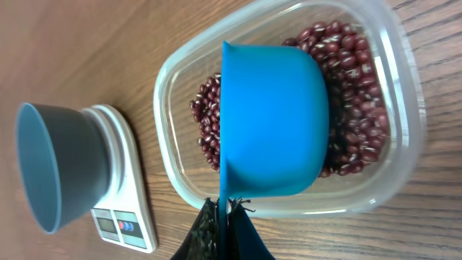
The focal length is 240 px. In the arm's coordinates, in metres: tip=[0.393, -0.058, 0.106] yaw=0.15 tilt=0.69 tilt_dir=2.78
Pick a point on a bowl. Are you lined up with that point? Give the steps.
Bowl: at (334, 202)
Spot straight below the gripper: (249, 201)
Gap right in the image ~ 0.018 m
Gap up in the image ~ -0.031 m
Image right, in the arm's axes = (cos(yaw), sin(yaw)) = (cos(0.15), sin(0.15)) = (0.989, 0.149)
Image up, in the arm's axes = (-sin(yaw), cos(yaw)) = (-0.149, 0.989)
Move = gap right * image right + gap up * image up = 0.018 * (0.989, 0.149) + (-0.031) * (-0.149, 0.989) = (0.022, -0.028) m
New position = tip + move = (0.393, -0.058) + (0.022, -0.028) = (0.415, -0.086) m
Distance to move = sqrt(0.022**2 + (-0.028)**2) = 0.036 m
Lined up (within 0.02 m)? 0.036 >= 0.02, so no
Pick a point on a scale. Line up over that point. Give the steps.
Scale: at (119, 212)
Spot straight below the gripper: (249, 201)
Gap right in the image ~ -0.270 m
Gap up in the image ~ -0.117 m
Image right, in the arm's axes = (cos(yaw), sin(yaw)) = (cos(0.15), sin(0.15)) = (0.989, 0.149)
Image up, in the arm's axes = (-sin(yaw), cos(yaw)) = (-0.149, 0.989)
Move = gap right * image right + gap up * image up = -0.270 * (0.989, 0.149) + (-0.117) * (-0.149, 0.989) = (-0.250, -0.156) m
New position = tip + move = (0.393, -0.058) + (-0.250, -0.156) = (0.143, -0.214) m
Distance to move = sqrt((-0.250)**2 + (-0.156)**2) = 0.295 m
Lined up to begin with (within 0.02 m)? 0.295 >= 0.02, so no
